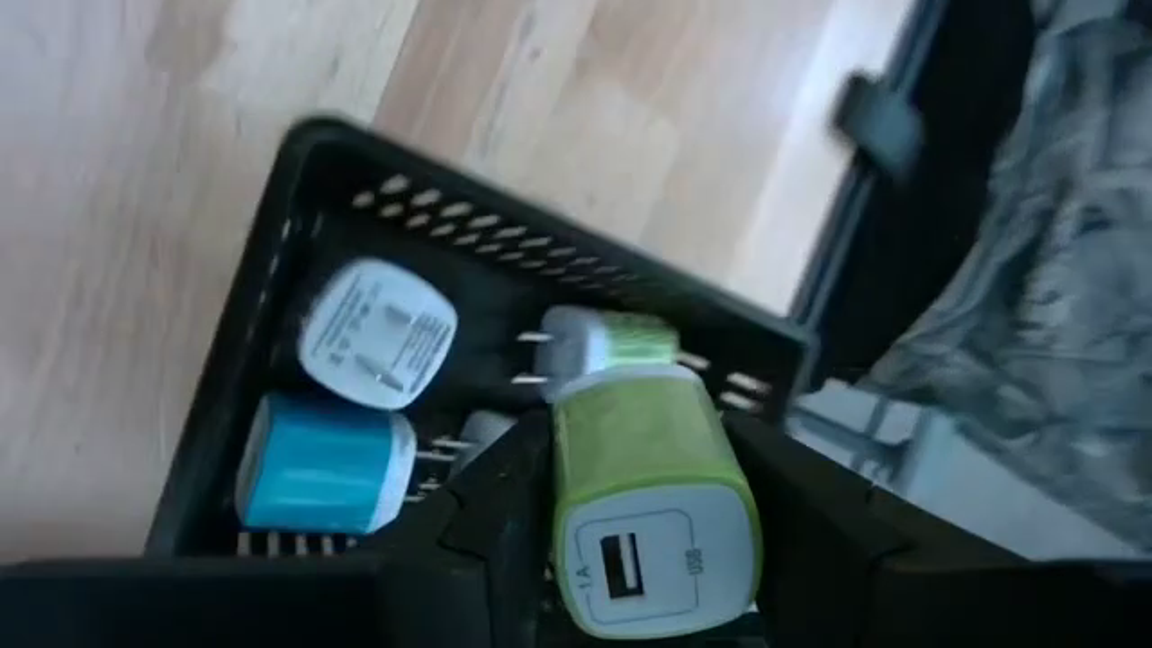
Splitting the image with a vertical line between the prongs and the blue charger @ 326,467, is the blue charger @ 326,467 in the right or left part?
=> Left
A bar sliding in from the right side of the image would reach which one last, the prongs or the blue charger @ 326,467?
=> The blue charger
Suppose the image were accidentally flipped left-to-right. On which side of centre would the white charger @ 380,333 then be, right or left?
=> Right
To crop the blue charger @ 326,467 out of the photo while keeping the prongs, which edge should you trim from: top or bottom?
=> Bottom
